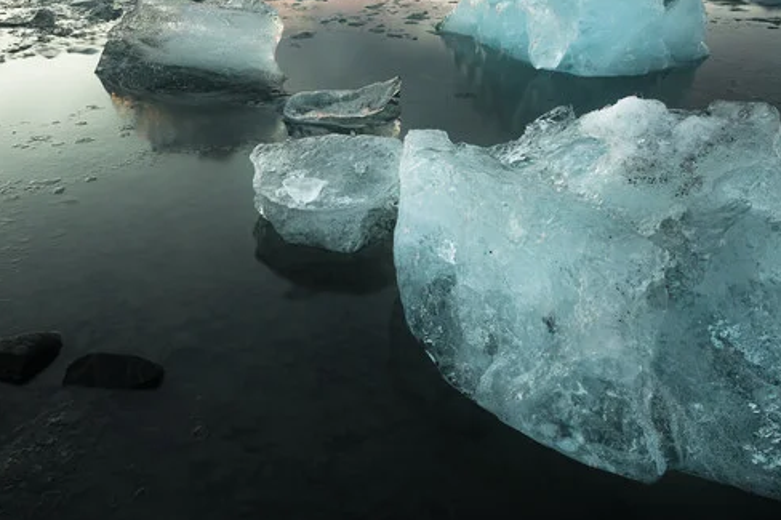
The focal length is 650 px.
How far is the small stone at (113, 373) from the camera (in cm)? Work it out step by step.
Edge pixels: (66, 368), (165, 375)
True size ~ 24.6 cm
Apparent size = sqrt((165 - 66)**2 + (375 - 368)**2) = 99 px
Depth = focal length * true size / apparent size = 650 * 24.6 / 99 = 161.5 cm
